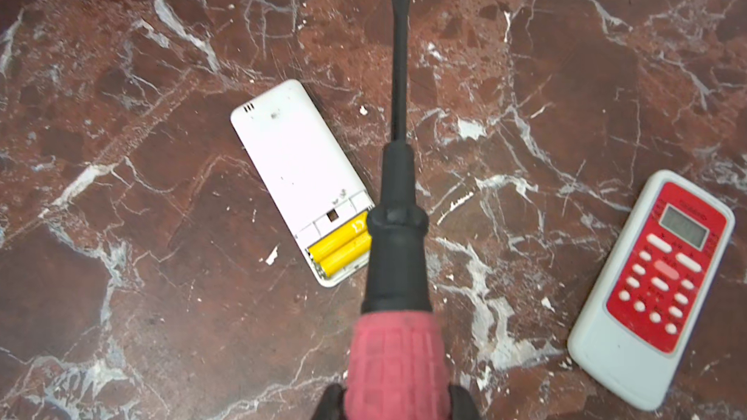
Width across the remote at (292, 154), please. Looks like 5.4 cm.
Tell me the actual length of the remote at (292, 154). Approximately 12.8 cm.
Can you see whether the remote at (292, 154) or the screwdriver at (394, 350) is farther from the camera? The remote is more distant.
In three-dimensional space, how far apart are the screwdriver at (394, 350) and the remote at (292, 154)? Estimated: 20.0 cm.
